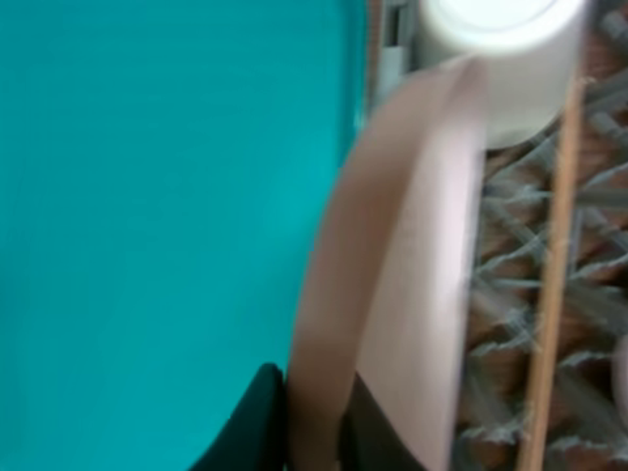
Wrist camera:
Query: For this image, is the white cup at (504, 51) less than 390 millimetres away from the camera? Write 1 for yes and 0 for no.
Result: 1
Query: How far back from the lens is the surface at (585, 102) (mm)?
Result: about 243 millimetres
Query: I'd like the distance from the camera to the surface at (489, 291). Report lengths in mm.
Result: about 257 millimetres
